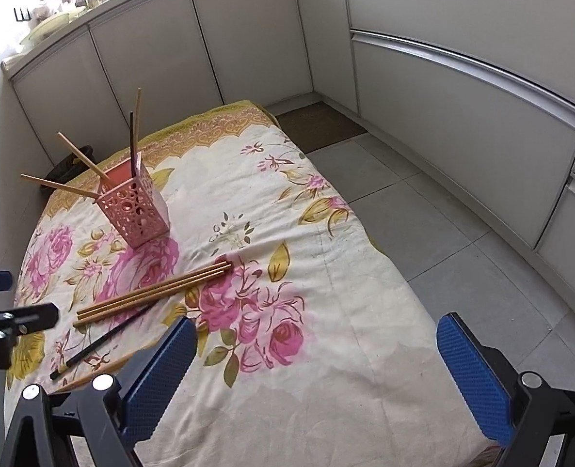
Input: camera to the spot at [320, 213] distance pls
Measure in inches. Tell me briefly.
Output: The camera is separated from the spot at [320, 213] by 14.0 inches.
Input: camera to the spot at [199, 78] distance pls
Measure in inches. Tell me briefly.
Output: The camera is separated from the spot at [199, 78] by 41.3 inches.
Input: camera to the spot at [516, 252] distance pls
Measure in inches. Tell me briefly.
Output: The camera is separated from the spot at [516, 252] by 22.8 inches.
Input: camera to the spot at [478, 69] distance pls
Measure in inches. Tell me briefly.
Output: The camera is separated from the spot at [478, 69] by 16.8 inches.
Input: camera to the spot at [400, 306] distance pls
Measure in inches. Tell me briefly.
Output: The camera is separated from the spot at [400, 306] by 9.7 inches.
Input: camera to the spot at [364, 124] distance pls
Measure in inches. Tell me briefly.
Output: The camera is separated from the spot at [364, 124] by 40.8 inches.
